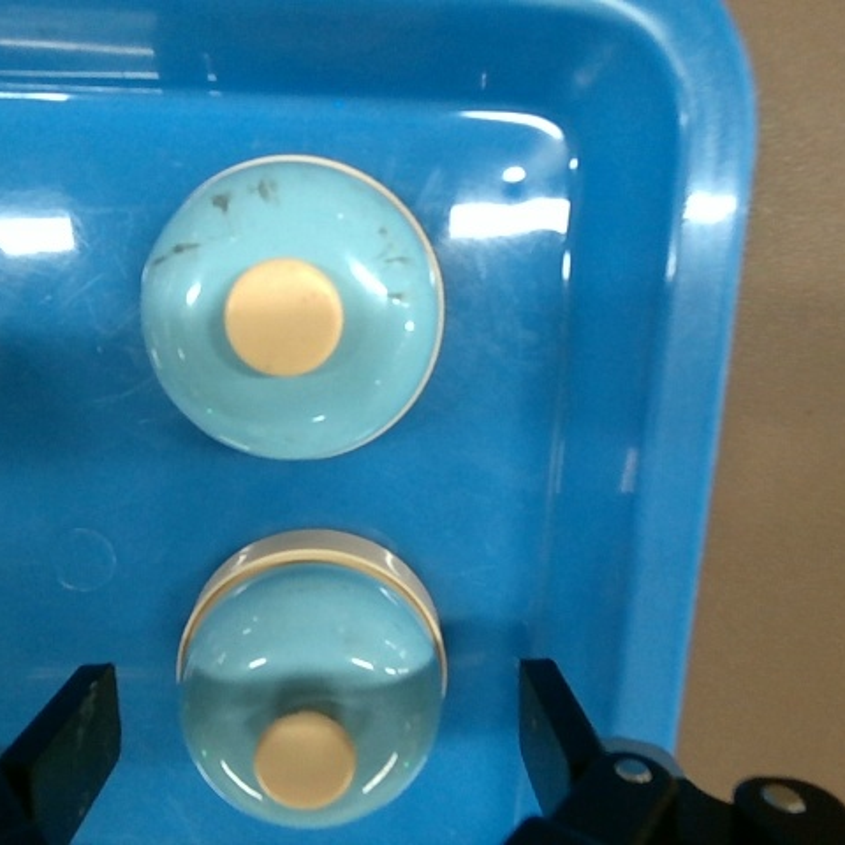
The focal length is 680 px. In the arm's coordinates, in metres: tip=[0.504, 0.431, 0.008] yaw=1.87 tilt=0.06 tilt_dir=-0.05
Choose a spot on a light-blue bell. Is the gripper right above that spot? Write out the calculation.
Light-blue bell: pixel (307, 696)
Spot straight below the gripper: (318, 673)
Error right in the picture ≈ -0.001 m
Error up in the picture ≈ 0.012 m (as if seen from straight overhead; perspective puts the point's pixel below the landing spot)
Picture right, in the arm's axes = (cos(yaw), sin(yaw)) = (cos(1.87), sin(1.87)) = (-0.295, 0.956)
Picture up, in the arm's axes = (-sin(yaw), cos(yaw)) = (-0.956, -0.295)
Move = error right × picture right + error up × picture up = -0.001 × (-0.295, 0.956) + 0.012 × (-0.956, -0.295) = (-0.011, -0.004) m
New position = tip + move = (0.504, 0.431) + (-0.011, -0.004) = (0.493, 0.427) m
Distance to move = √((-0.011)² + (-0.004)²) = 0.012 m
Lined up (within 0.02 m)? 0.012 < 0.02, so yes
